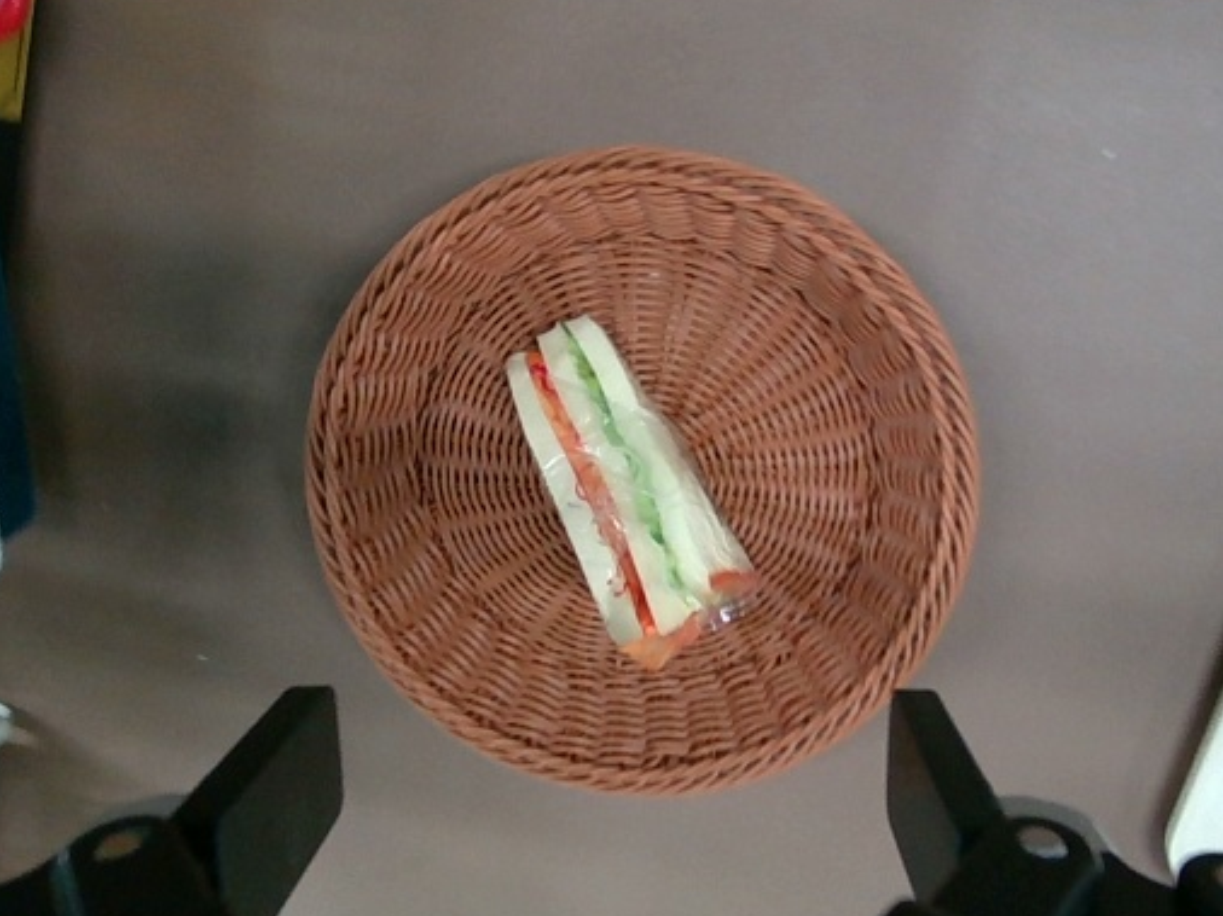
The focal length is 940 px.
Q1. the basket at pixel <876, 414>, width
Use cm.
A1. About 29.0 centimeters.

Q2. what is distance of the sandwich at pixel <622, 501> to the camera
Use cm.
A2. I'd say 36.1 centimeters.

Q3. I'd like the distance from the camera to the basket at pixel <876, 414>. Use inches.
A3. I'd estimate 17.0 inches.

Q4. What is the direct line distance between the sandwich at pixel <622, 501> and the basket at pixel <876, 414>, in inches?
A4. About 5.4 inches, straight-line.

